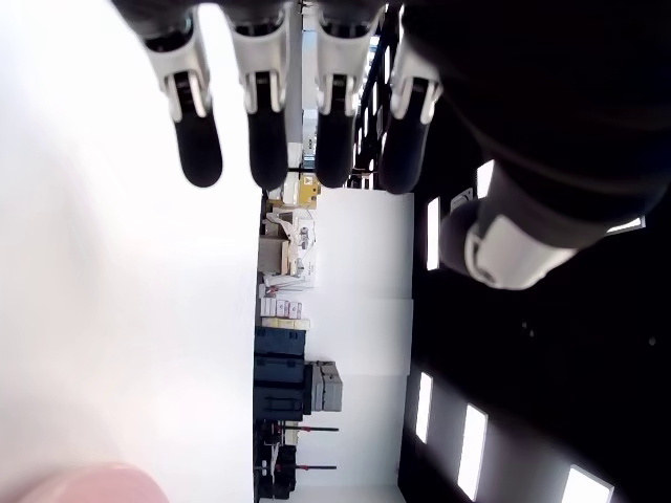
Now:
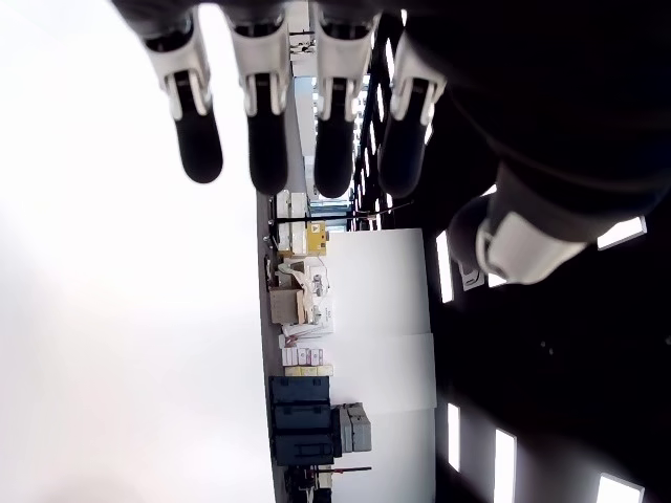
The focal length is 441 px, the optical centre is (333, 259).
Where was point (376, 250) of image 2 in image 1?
[366, 210]
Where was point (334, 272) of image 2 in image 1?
[322, 227]
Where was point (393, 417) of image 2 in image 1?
[365, 380]
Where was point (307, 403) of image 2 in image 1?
[281, 356]
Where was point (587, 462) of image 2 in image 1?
[557, 452]
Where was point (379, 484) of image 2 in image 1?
[343, 447]
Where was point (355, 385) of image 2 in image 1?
[331, 343]
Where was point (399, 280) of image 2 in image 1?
[386, 242]
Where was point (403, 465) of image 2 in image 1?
[369, 431]
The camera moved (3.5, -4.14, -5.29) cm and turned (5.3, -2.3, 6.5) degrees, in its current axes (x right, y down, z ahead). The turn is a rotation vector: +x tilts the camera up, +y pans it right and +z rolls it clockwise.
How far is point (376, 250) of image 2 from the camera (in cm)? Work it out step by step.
In image 1: (366, 210)
Lens distortion: small
With the camera's turn undone = (366, 210) rotated by (-5.3, 2.3, -6.5) degrees = (380, 246)
Parallax in x = 380 - 376 = 4 px, too small to triangulate
Estimated depth ≈ 426.0 cm
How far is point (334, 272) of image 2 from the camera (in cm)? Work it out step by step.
In image 1: (322, 227)
Lens distortion: small
With the camera's turn undone = (322, 227) rotated by (-5.3, 2.3, -6.5) degrees = (338, 268)
Parallax in x = 338 - 334 = 4 px, too small to triangulate
Estimated depth ≈ 416.2 cm
